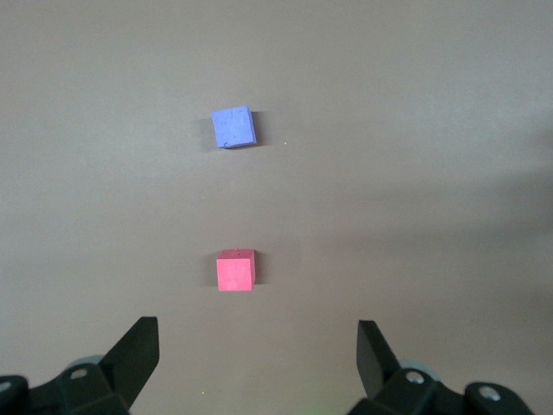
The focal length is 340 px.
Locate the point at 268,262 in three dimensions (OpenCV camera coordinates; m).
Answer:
(-0.015, 0.106, 0.647)

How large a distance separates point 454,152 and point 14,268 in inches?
34.46

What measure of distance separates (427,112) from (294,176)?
26.1 centimetres

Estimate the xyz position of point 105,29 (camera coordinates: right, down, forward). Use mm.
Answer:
(-303, -316, 601)

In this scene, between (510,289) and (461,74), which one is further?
(510,289)

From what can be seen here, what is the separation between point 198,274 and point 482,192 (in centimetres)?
55.5

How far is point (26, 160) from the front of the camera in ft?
2.099

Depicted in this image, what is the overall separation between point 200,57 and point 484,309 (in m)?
0.711

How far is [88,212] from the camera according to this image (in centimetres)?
64.9

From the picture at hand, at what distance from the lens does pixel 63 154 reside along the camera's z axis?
0.635 metres

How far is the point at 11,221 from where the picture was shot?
2.157ft

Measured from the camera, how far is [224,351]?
2.225 ft

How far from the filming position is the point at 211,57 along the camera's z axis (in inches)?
23.60

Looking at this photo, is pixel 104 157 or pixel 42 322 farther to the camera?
pixel 42 322

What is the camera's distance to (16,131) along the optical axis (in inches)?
24.91

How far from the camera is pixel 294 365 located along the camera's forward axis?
0.676 m

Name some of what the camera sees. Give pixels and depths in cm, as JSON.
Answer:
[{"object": "purple-blue cube", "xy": [233, 127], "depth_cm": 55.9}, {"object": "red-pink cube", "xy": [235, 269], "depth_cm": 59.4}]

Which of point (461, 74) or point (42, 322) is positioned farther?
point (42, 322)
